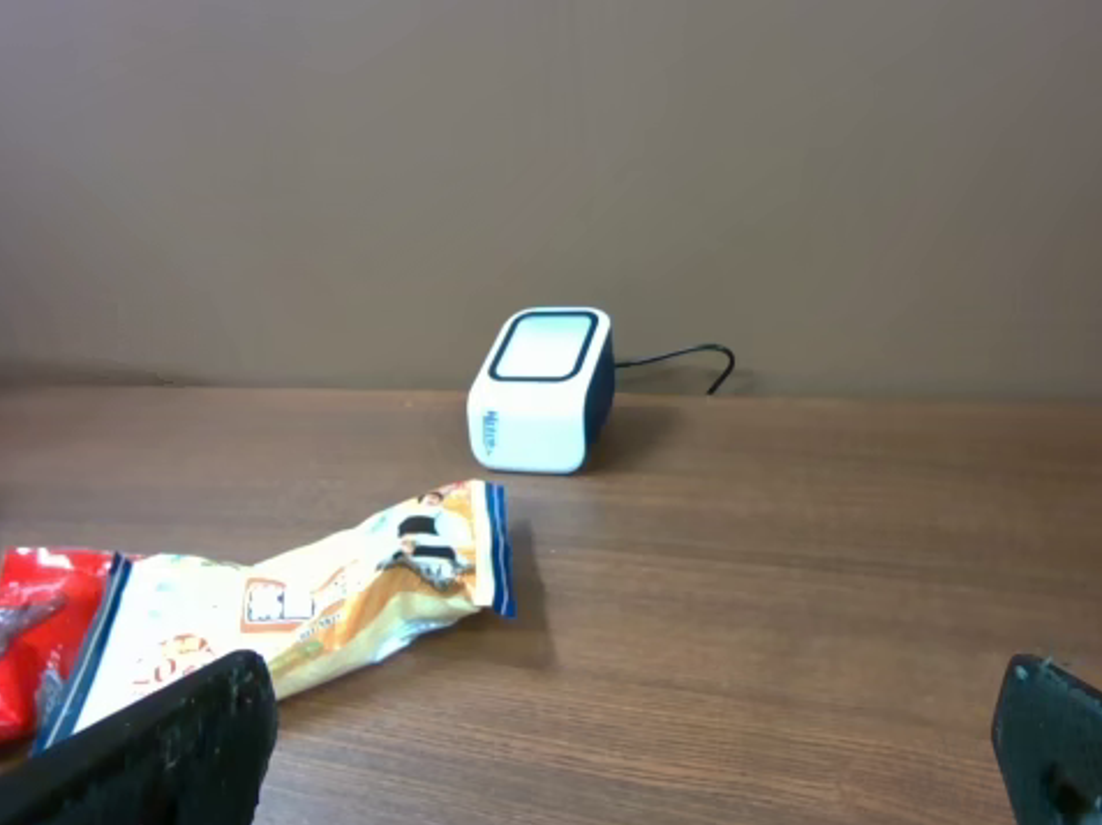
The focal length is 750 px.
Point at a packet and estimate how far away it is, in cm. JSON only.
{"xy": [331, 604], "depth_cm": 35.8}
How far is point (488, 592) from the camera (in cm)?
36.7
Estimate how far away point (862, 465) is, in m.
0.508
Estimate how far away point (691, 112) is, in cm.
55.7
